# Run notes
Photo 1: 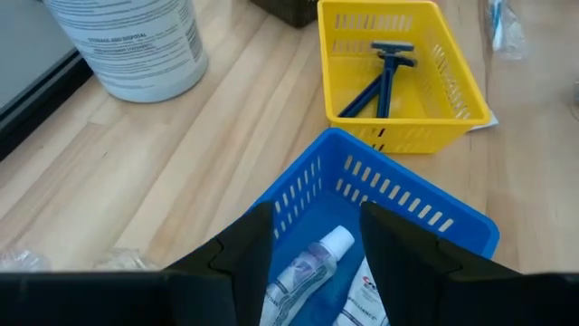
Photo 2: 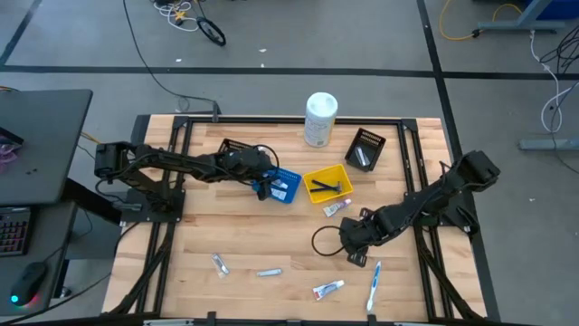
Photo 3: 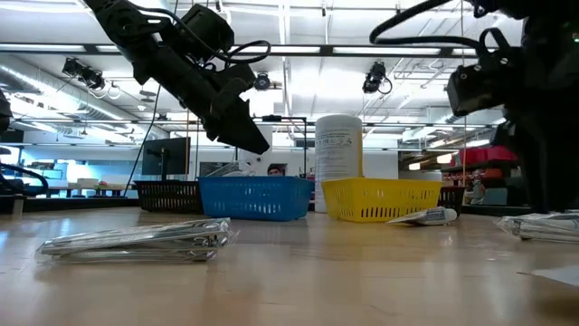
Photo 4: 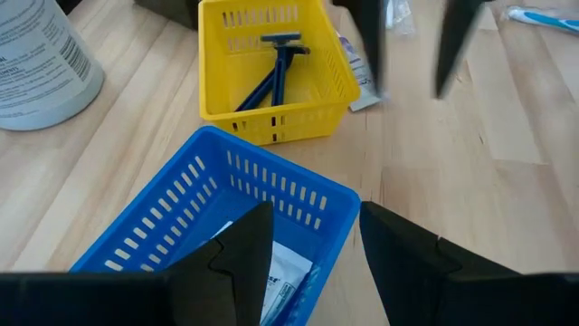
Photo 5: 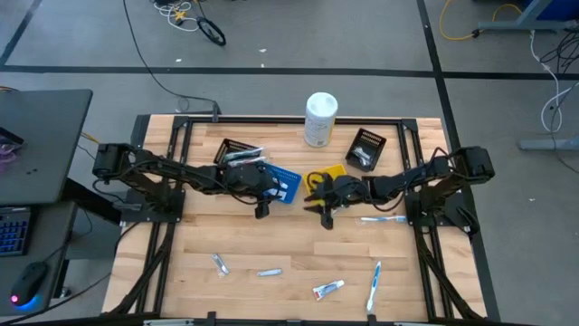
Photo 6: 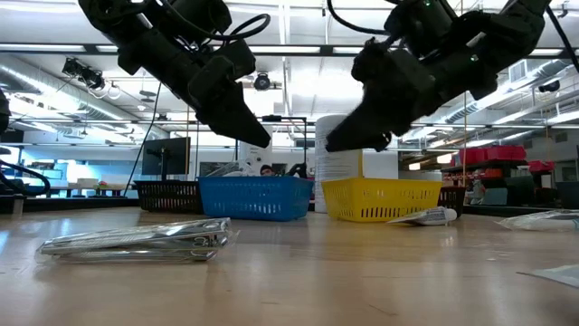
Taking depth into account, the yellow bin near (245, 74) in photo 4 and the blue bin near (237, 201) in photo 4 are 0.141m apart.
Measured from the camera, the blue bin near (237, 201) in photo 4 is 0.222m away.
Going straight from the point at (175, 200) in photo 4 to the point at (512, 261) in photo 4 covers 0.232m.
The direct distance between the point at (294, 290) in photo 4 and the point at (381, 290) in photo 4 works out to 0.103m.
